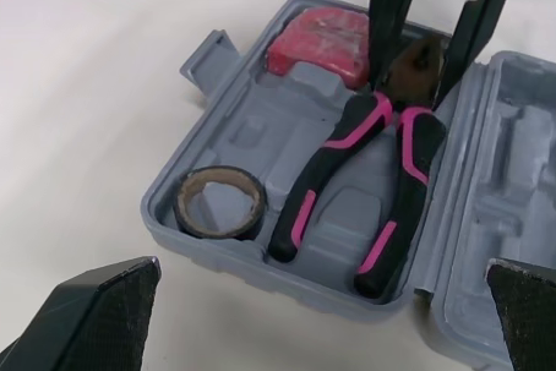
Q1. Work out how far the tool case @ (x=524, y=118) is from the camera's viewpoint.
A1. 25.6 cm

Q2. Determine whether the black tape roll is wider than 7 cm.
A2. Nope

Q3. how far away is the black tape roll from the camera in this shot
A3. 22.6 cm

